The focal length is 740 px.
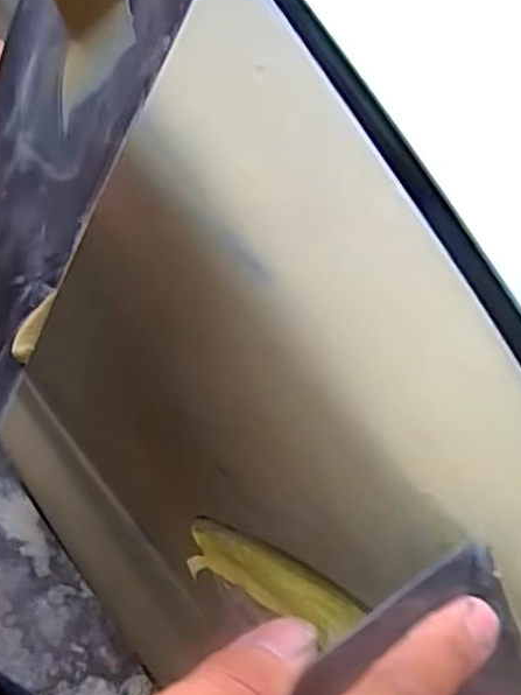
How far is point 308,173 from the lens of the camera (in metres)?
0.239

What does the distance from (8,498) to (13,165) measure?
1441mm

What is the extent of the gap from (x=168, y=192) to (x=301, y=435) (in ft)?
0.290

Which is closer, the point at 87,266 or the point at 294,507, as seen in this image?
the point at 294,507

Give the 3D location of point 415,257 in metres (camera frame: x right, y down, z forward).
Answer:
(0.046, -0.026, 0.235)

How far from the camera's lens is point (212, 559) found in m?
0.324

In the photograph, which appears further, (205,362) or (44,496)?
(44,496)

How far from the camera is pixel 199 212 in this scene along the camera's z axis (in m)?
0.243

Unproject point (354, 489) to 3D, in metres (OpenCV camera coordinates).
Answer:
(0.030, 0.045, 0.232)

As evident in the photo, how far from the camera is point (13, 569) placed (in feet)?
4.718

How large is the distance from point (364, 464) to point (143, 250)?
0.105 meters

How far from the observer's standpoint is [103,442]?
1.350 feet

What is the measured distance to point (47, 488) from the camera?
0.611m

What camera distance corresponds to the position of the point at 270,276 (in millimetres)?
236

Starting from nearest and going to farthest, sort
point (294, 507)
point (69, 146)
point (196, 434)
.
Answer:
point (69, 146)
point (294, 507)
point (196, 434)

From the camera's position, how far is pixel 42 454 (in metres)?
0.582

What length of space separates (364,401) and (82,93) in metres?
0.113

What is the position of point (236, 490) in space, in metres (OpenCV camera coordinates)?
(-0.010, 0.055, 0.278)

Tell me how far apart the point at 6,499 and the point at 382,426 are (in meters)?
1.452

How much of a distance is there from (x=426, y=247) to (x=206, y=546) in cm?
16.8

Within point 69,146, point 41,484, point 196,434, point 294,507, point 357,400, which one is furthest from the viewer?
point 41,484

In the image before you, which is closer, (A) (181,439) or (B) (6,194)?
(B) (6,194)

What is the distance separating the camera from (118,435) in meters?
0.386
